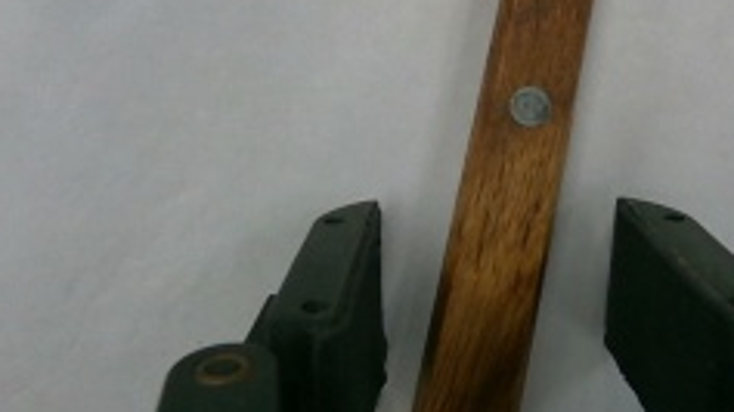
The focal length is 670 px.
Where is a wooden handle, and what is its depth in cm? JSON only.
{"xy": [490, 283], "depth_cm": 10.0}
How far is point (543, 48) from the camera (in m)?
0.10
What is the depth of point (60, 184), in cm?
11.0
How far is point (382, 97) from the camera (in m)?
0.11
